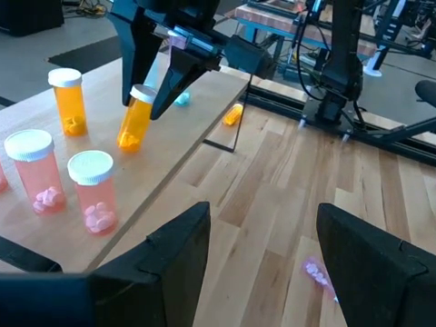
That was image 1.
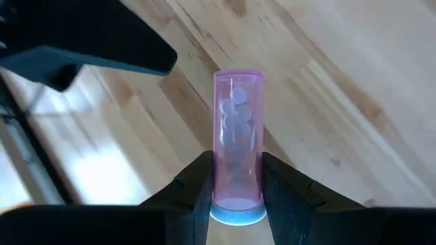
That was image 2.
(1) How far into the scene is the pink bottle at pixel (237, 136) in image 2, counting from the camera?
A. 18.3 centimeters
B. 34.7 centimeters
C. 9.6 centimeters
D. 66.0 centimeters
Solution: C.
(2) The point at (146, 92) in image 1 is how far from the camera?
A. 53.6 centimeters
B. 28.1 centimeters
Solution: B.
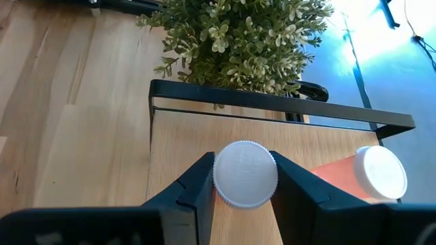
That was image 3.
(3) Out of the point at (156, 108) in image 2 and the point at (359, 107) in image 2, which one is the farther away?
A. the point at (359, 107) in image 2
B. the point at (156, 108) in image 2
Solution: B.
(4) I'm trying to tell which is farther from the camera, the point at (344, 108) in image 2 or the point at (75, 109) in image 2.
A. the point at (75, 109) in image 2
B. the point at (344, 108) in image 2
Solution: A.
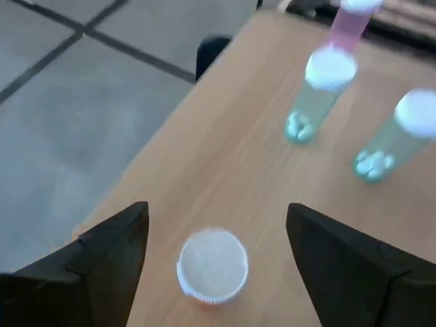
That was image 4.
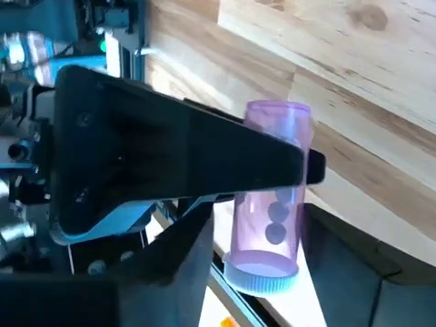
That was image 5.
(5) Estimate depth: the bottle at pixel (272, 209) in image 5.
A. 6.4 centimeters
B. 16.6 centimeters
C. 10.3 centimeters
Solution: C.
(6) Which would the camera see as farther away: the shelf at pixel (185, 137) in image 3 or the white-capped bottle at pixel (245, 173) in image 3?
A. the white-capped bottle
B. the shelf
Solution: B.
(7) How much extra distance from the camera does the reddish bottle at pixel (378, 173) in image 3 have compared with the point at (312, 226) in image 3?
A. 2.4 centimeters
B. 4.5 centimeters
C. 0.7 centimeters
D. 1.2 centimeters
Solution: B.
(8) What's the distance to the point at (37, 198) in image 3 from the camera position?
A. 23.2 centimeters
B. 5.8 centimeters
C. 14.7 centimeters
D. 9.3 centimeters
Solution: A.
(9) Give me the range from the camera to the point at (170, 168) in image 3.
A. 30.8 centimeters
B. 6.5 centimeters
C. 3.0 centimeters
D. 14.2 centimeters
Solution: D.
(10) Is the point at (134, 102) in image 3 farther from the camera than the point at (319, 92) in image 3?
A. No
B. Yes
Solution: A.
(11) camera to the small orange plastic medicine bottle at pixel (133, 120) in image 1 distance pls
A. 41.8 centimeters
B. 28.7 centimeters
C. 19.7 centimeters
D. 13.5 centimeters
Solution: B.
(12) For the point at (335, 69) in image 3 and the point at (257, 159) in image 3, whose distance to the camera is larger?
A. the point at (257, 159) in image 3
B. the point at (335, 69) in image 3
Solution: B.
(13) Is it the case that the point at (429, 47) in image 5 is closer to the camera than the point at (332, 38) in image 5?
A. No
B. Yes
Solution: B.
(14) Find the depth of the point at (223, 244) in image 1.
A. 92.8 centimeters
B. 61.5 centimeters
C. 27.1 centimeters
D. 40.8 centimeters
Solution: D.
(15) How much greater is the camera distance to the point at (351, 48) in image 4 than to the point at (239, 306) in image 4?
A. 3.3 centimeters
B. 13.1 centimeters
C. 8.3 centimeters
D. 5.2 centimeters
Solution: C.
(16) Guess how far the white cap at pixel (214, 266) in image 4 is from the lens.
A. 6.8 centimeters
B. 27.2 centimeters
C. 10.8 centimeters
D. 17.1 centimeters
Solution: C.
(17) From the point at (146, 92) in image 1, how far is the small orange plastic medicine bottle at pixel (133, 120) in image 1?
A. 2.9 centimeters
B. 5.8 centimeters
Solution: A.
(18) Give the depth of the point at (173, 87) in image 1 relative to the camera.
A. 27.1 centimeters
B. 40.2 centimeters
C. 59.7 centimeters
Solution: A.
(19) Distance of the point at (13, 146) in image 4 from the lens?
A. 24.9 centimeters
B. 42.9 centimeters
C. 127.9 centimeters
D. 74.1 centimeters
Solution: C.
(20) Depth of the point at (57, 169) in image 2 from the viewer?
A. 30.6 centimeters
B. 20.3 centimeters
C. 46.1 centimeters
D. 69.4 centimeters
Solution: C.
